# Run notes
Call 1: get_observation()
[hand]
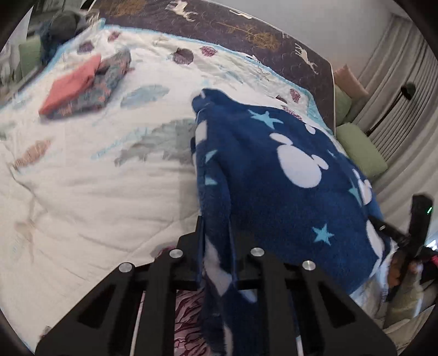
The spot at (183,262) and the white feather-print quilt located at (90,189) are one hundred fifty-one millimetres apart.
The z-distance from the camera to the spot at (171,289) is fifty-seven millimetres.
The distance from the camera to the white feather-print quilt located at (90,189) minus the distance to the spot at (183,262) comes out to seventy-eight millimetres.
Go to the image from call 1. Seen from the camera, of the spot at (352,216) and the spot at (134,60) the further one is the spot at (134,60).
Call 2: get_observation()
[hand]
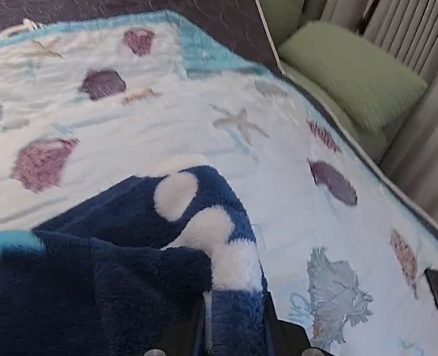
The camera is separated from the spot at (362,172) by five hundred ninety-four millimetres.
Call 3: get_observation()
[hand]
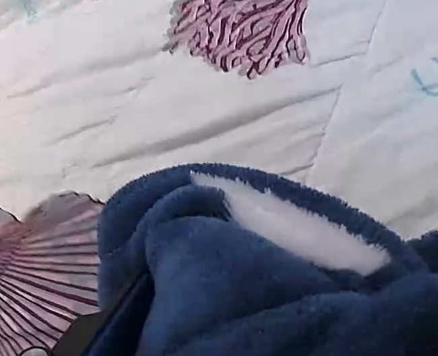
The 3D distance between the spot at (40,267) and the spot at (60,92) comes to one hundred seven millimetres.
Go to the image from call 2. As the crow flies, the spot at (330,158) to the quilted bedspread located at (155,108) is three hundred fifty-six millimetres.
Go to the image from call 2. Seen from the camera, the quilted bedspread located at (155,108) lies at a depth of four hundred sixty-one millimetres.
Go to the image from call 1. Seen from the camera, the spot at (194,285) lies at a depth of sixty-four millimetres.
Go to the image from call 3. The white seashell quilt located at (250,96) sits one hundred ninety-one millimetres from the camera.
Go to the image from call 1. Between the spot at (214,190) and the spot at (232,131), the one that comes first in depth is the spot at (214,190).
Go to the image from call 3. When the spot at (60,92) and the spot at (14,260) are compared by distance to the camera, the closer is the spot at (14,260).
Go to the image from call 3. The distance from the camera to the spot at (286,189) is one hundred sixteen millimetres.
